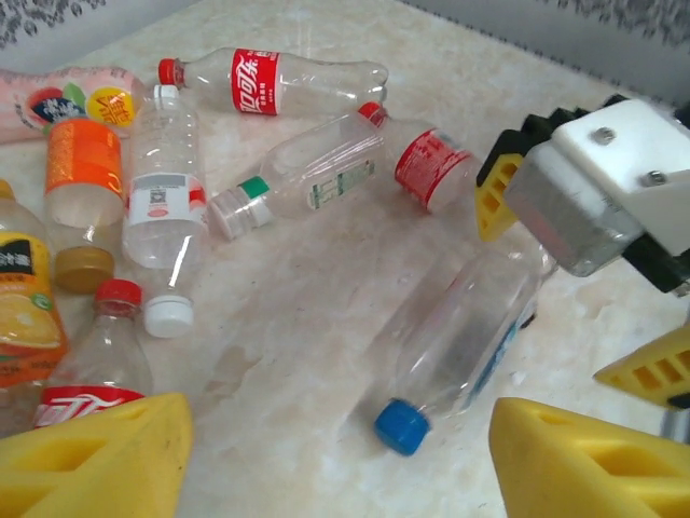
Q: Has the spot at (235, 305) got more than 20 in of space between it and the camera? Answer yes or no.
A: no
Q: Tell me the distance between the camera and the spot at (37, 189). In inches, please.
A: 15.5 in
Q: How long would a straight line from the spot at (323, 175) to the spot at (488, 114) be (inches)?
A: 10.1 in
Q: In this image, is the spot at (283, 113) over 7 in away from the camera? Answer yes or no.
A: yes
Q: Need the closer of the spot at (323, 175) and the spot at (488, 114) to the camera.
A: the spot at (323, 175)
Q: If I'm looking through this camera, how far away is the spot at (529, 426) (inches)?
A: 3.0 in
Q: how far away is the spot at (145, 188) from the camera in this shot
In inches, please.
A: 12.7 in
